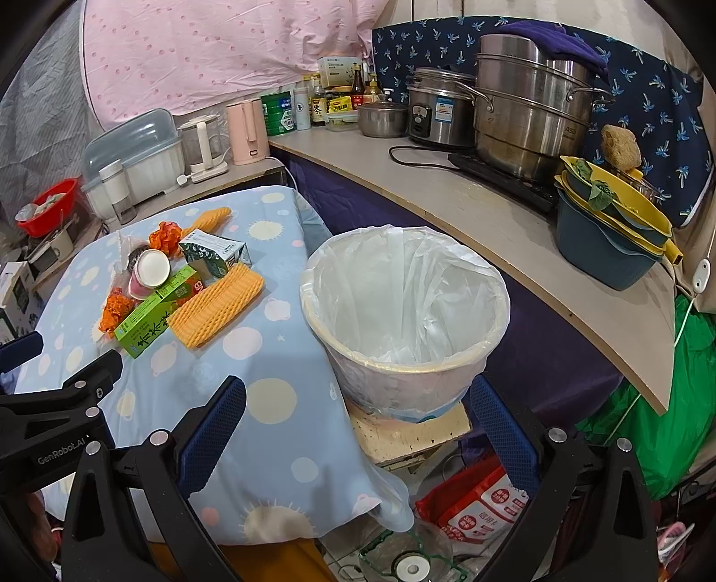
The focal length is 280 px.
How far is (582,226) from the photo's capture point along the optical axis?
0.293 m

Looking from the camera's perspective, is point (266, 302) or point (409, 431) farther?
point (409, 431)

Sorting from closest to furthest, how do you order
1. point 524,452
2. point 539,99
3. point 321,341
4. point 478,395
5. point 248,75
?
point 524,452 < point 478,395 < point 321,341 < point 539,99 < point 248,75

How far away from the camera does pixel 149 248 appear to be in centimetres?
36.5

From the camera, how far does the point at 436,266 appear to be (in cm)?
41.4

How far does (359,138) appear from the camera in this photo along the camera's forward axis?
81.9 centimetres

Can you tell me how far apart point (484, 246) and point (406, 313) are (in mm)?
192

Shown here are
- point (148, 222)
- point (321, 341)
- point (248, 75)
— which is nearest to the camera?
point (321, 341)

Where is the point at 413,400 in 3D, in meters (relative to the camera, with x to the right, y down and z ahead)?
(0.063, 0.116, 0.305)

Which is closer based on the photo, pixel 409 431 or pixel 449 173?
pixel 409 431

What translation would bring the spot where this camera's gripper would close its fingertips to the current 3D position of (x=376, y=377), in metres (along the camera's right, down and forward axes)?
(0.015, 0.041, 0.145)

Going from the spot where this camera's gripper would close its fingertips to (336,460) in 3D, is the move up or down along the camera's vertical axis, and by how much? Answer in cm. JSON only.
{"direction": "down", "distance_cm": 10.6}

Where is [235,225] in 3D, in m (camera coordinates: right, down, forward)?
(-0.234, -0.142, 0.473)

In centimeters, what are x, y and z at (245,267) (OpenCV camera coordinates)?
(-15.7, -4.5, 35.5)

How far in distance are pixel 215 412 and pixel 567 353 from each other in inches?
21.00

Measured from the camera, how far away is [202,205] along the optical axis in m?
0.548

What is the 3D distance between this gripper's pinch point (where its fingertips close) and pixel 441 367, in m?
0.142

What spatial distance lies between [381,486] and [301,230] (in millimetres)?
414

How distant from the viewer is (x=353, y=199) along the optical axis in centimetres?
74.2

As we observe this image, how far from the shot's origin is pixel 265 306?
13.55 inches

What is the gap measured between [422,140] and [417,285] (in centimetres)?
54.2

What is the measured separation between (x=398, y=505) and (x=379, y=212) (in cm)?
62.2

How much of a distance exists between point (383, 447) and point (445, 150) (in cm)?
78.8

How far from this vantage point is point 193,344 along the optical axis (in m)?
0.274

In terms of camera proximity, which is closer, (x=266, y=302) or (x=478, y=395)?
(x=478, y=395)

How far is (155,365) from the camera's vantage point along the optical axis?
0.269 metres

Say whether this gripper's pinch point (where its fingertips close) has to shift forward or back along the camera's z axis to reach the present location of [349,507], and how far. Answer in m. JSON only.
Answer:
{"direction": "forward", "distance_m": 0.061}
